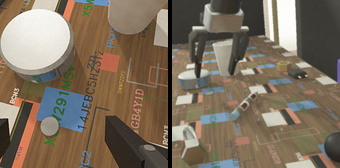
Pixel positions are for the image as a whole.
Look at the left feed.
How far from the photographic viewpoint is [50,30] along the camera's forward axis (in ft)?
0.502

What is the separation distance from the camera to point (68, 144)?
0.149 m

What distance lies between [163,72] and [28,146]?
0.585 feet

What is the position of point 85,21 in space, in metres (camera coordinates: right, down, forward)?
(0.001, -0.087, 0.200)

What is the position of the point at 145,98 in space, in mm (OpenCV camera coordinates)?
(69, 17, 167)

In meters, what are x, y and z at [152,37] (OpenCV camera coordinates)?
(0.087, -0.060, 0.193)

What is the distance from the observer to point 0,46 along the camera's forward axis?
0.148 m

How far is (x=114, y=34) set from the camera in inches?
7.62

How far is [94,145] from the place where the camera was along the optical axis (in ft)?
0.491

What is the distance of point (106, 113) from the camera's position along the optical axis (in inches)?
6.33

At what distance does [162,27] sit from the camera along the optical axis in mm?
198

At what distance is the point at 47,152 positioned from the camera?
0.146m

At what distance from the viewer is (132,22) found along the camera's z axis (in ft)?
0.557
